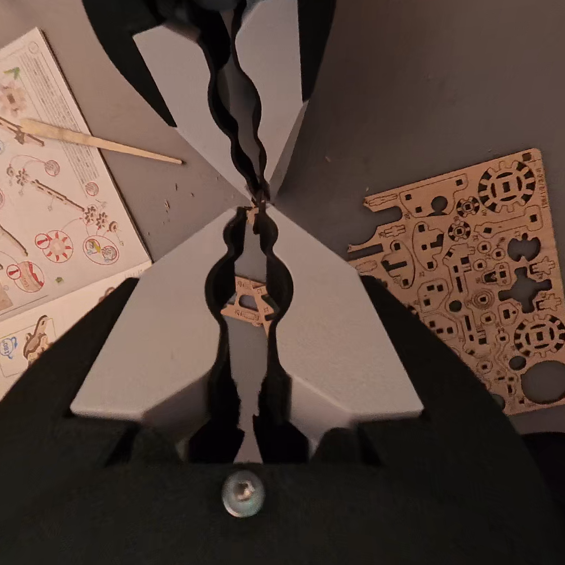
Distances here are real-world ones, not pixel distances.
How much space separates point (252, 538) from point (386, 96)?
21.7 cm

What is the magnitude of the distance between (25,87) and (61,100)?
2.4 cm

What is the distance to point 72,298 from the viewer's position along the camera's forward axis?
24.0 cm

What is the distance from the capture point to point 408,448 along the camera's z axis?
64 millimetres

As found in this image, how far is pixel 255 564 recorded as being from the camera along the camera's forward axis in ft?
0.158

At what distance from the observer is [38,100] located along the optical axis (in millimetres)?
201

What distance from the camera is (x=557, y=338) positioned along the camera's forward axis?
0.806ft

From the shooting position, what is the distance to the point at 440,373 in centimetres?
7.6

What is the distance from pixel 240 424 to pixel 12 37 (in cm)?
29.2

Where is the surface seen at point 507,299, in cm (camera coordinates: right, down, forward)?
(13.7, 0.8, 23.8)

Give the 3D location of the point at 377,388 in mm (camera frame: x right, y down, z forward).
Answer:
(17, 19, 73)

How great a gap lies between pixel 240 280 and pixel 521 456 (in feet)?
0.609

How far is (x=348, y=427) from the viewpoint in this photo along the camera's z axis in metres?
0.068

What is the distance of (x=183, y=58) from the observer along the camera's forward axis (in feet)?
0.431

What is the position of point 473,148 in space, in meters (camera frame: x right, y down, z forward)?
(0.110, -0.080, 0.212)

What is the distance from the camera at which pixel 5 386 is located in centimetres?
24.5
